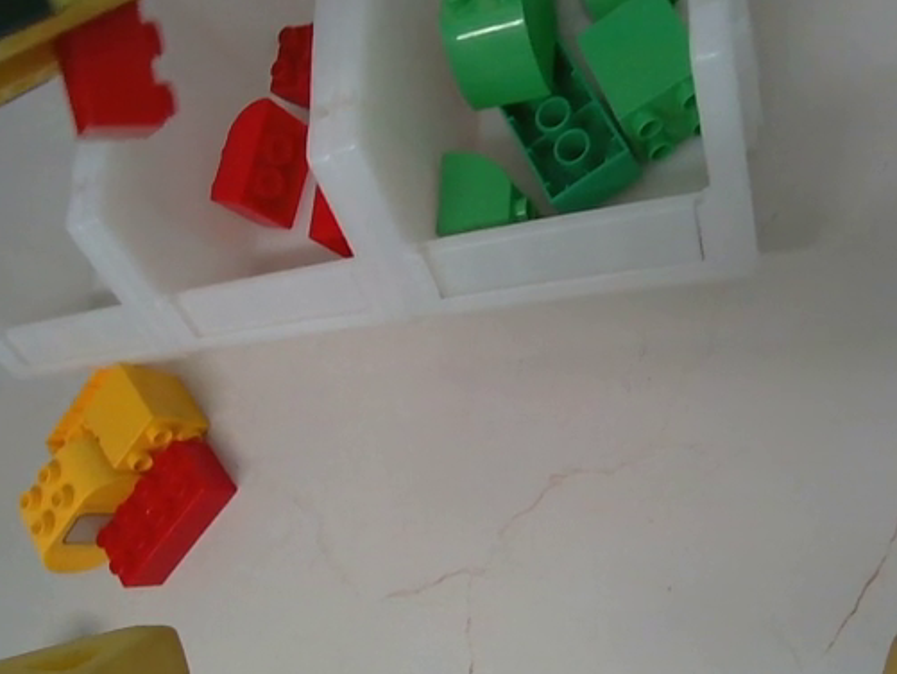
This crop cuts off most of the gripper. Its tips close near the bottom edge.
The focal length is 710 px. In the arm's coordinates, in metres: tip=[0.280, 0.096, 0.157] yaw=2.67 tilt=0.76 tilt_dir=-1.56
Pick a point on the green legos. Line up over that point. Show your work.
Green legos: at (563, 94)
Where the gripper would land: (717, 599)
Offset right in the image: about -0.043 m
Offset up in the image: about 0.179 m
Image right, in the arm's axes = (cos(yaw), sin(yaw)) = (cos(2.67), sin(2.67)) = (-0.891, 0.454)
Image up, in the arm's axes = (-sin(yaw), cos(yaw)) = (-0.454, -0.891)
Move = offset right * image right + offset up * image up = -0.043 * (-0.891, 0.454) + 0.179 * (-0.454, -0.891) = (-0.043, -0.179) m
Goal = tip + move = (0.280, 0.096) + (-0.043, -0.179) = (0.237, -0.083) m
Length of the move = sqrt((-0.043)^2 + (-0.179)^2) = 0.184 m
Lined up already (within 0.02 m)? 0.184 >= 0.02, so no
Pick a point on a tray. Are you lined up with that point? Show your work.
Tray: at (564, 255)
Where the gripper would land: (717, 599)
Offset right in the image: about -0.035 m
Offset up in the image: about 0.107 m
Image right, in the arm's axes = (cos(yaw), sin(yaw)) = (cos(2.67), sin(2.67)) = (-0.891, 0.454)
Image up, in the arm's axes = (-sin(yaw), cos(yaw)) = (-0.454, -0.891)
Move = offset right * image right + offset up * image up = -0.035 * (-0.891, 0.454) + 0.107 * (-0.454, -0.891) = (-0.017, -0.111) m
Goal = tip + move = (0.280, 0.096) + (-0.017, -0.111) = (0.263, -0.015) m
Length of the move = sqrt((-0.017)^2 + (-0.111)^2) = 0.112 m
Lined up (within 0.02 m)? 0.112 >= 0.02, so no
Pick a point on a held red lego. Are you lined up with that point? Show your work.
Held red lego: at (113, 69)
Where the gripper would land: (717, 599)
Offset right in the image: about -0.142 m
Offset up in the image: about 0.151 m
Image right, in the arm's axes = (cos(yaw), sin(yaw)) = (cos(2.67), sin(2.67)) = (-0.891, 0.454)
Image up, in the arm's axes = (-sin(yaw), cos(yaw)) = (-0.454, -0.891)
Move = offset right * image right + offset up * image up = -0.142 * (-0.891, 0.454) + 0.151 * (-0.454, -0.891) = (0.058, -0.199) m
Goal = tip + move = (0.280, 0.096) + (0.058, -0.199) = (0.338, -0.103) m
Length of the move = sqrt(0.058^2 + (-0.199)^2) = 0.207 m
Lined up (within 0.02 m)? 0.207 >= 0.02, so no
